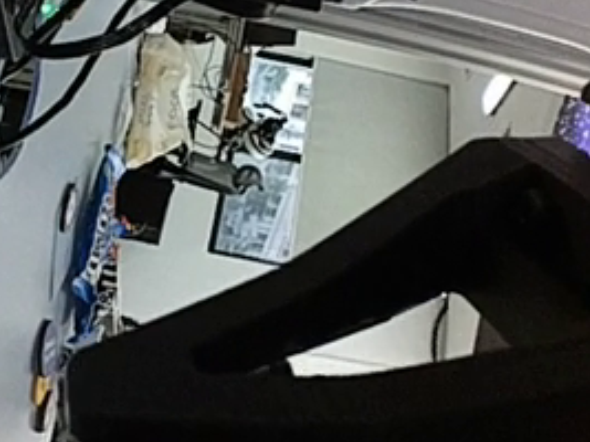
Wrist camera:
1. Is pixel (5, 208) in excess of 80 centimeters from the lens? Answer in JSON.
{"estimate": false}
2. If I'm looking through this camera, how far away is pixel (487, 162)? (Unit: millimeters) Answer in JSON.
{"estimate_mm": 117}
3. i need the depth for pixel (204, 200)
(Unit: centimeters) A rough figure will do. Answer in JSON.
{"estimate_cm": 369}
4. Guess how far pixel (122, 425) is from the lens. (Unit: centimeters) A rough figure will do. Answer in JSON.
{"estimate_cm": 8}
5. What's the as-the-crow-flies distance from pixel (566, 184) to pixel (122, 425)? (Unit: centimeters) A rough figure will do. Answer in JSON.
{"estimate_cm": 7}
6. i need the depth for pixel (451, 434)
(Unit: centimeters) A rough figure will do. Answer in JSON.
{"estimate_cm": 7}
